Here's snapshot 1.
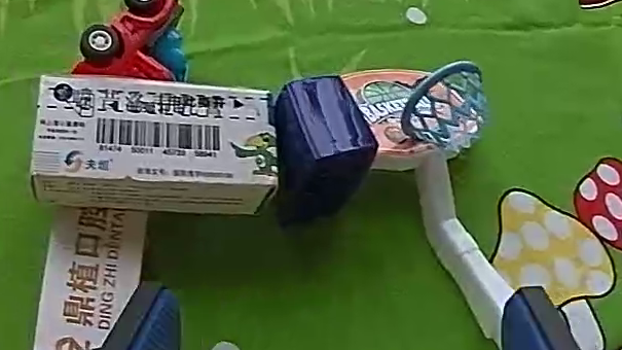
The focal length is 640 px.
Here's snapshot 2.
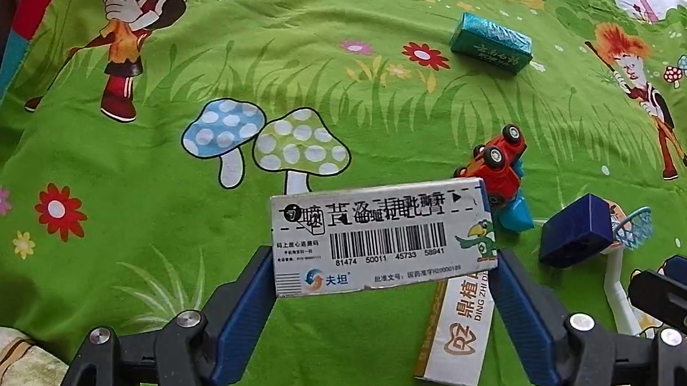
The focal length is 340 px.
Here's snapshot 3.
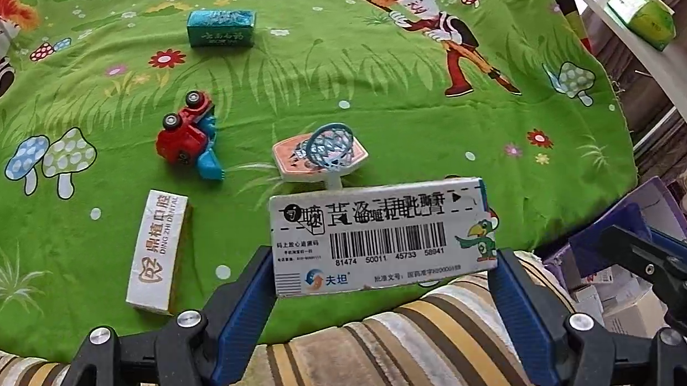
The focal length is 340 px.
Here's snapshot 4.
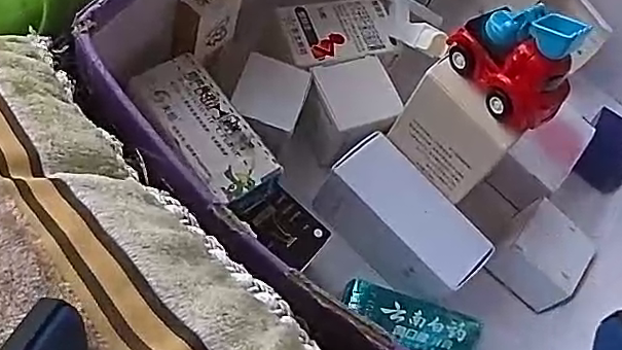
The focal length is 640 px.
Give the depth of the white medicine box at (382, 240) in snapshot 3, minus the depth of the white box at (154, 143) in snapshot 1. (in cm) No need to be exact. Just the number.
-7
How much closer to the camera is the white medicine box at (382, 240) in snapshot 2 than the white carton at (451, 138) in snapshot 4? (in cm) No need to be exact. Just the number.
18
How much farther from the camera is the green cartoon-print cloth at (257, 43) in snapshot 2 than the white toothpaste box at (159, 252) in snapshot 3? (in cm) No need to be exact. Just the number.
7
